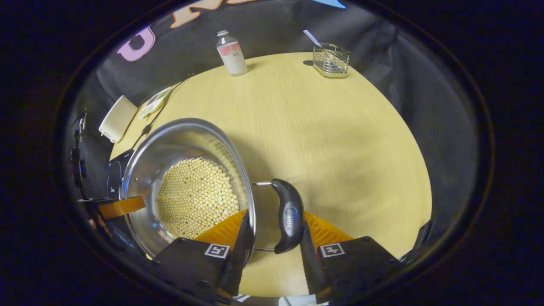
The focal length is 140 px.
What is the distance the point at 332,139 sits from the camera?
0.214m

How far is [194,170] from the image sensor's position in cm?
21.3

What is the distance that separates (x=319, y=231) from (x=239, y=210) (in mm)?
122

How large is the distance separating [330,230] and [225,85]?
1.421 feet

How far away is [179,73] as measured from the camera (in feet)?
1.333

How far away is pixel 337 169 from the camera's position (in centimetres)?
19.0

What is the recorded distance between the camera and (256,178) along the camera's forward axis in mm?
199

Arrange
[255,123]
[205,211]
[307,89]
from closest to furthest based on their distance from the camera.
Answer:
[205,211]
[255,123]
[307,89]

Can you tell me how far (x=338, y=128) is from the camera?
22.1 centimetres

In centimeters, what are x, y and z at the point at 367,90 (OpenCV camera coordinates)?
(26.2, -20.6, 26.6)

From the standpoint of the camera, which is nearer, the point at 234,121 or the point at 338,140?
the point at 338,140

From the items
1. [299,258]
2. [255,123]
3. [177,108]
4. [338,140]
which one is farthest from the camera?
[177,108]

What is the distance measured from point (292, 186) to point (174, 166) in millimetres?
235

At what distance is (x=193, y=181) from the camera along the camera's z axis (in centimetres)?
20.6

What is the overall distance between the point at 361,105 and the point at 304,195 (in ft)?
0.842

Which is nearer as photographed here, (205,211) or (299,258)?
(299,258)

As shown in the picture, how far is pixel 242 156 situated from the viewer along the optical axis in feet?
0.718

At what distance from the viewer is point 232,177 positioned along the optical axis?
0.195 meters

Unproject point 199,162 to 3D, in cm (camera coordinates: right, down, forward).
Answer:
(-12.7, 1.2, 21.5)

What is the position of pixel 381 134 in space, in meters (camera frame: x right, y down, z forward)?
(0.215, -0.049, 0.205)

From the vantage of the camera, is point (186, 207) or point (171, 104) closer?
point (186, 207)

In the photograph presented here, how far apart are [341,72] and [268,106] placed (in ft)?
0.804

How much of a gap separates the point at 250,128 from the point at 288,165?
10.4 cm
